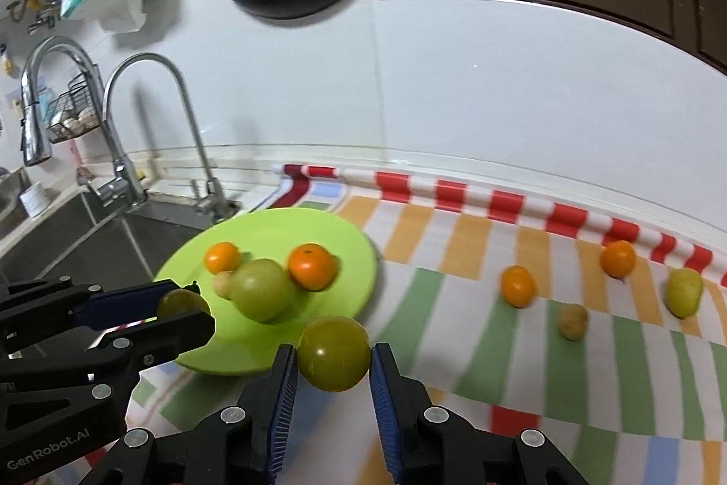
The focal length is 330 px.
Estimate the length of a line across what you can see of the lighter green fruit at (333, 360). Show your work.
Real size ≈ 2.9 cm
Endpoints: (333, 316), (333, 392)
Apparent size = 392 - 316 = 76 px
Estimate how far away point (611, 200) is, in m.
0.264
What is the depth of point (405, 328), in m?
0.248
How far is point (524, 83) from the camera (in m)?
0.252
